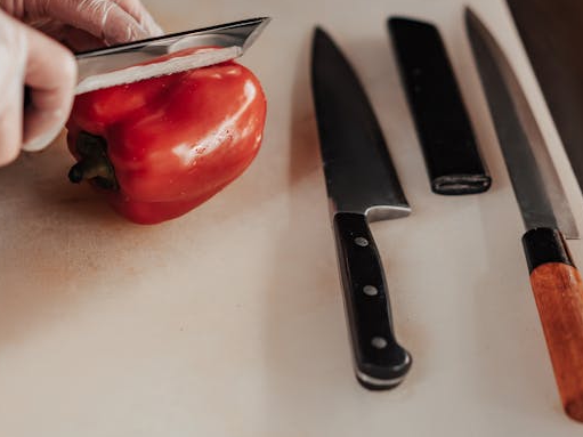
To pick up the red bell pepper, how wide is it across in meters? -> 0.076
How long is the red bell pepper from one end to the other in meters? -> 0.117
